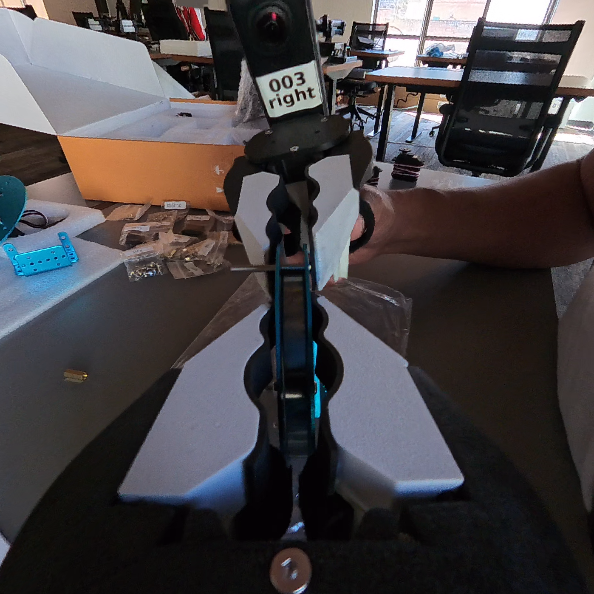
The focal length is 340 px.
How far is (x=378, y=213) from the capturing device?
30.8 cm

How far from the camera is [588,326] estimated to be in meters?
0.235

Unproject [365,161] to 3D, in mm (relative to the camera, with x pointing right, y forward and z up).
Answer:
(39, 205, 75)

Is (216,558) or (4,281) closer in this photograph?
(216,558)

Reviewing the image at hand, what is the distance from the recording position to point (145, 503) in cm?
5.9

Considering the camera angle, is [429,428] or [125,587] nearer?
[125,587]

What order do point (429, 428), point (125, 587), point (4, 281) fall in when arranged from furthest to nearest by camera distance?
1. point (4, 281)
2. point (429, 428)
3. point (125, 587)

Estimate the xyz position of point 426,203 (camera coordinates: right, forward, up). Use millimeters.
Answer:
(125, 341, 87)

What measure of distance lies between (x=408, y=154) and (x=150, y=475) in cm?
65.6

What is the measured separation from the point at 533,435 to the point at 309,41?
0.288 metres

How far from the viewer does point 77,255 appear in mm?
389

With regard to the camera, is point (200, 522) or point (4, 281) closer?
point (200, 522)

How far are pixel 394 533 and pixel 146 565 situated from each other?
0.039 m

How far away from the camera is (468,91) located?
196.0 centimetres

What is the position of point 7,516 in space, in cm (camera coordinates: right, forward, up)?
(-15.9, 17.6, -12.1)

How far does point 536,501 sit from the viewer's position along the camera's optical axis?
59 mm

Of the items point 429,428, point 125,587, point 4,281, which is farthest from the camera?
point 4,281

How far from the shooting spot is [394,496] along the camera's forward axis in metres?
0.060

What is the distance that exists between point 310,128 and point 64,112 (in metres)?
0.516

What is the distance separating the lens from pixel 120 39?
706 mm

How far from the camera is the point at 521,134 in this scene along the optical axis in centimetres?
196.0

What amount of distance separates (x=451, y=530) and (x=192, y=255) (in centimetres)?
38.0

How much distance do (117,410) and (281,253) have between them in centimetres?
17.2
